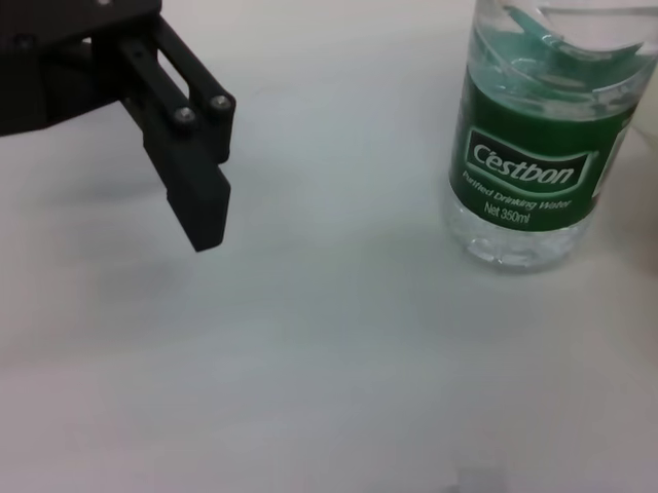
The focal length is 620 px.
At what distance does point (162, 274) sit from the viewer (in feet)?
0.864

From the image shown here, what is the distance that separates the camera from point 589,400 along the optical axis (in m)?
0.224

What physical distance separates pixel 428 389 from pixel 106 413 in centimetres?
11.6

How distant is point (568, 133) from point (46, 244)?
0.712 feet

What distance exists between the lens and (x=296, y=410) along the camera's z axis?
0.223m

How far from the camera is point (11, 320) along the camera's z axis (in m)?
0.250

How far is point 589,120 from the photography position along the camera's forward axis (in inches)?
7.80

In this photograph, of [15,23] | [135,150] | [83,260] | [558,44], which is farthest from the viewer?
[135,150]

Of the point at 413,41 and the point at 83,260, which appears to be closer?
the point at 83,260

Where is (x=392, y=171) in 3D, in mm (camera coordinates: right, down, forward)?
(27, -38, 302)

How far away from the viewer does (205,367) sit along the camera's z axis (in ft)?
0.770

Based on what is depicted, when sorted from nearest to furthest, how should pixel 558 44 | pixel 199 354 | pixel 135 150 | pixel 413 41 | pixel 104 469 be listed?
pixel 558 44, pixel 104 469, pixel 199 354, pixel 135 150, pixel 413 41

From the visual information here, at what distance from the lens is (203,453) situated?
214 mm

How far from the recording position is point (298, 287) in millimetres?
258

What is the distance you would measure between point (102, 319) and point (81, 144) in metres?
0.112

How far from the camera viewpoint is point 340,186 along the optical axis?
0.970ft

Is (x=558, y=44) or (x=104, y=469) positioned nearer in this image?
(x=558, y=44)

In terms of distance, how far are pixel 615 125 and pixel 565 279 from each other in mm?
76

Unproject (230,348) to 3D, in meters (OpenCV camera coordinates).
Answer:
(-0.040, 0.039, 0.240)

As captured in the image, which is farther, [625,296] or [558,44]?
[625,296]

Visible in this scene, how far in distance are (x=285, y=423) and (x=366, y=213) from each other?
106 millimetres

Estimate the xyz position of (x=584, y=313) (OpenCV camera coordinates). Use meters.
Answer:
(0.098, 0.026, 0.247)

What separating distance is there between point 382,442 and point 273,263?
0.090m
